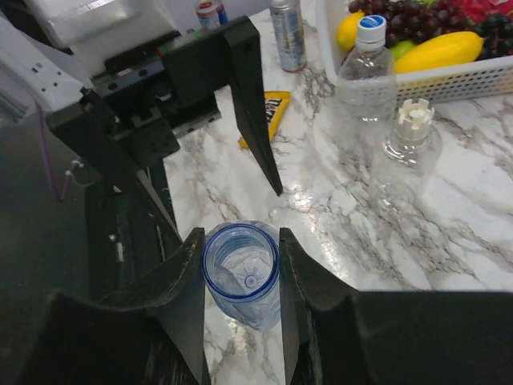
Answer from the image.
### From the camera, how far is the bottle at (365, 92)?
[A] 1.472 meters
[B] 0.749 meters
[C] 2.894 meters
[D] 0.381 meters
D

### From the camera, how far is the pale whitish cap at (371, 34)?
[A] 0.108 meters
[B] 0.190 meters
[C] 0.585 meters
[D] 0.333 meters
D

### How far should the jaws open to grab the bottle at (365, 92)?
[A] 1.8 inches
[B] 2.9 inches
B

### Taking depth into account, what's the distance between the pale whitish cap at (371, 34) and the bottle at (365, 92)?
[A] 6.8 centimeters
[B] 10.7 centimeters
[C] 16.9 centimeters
A

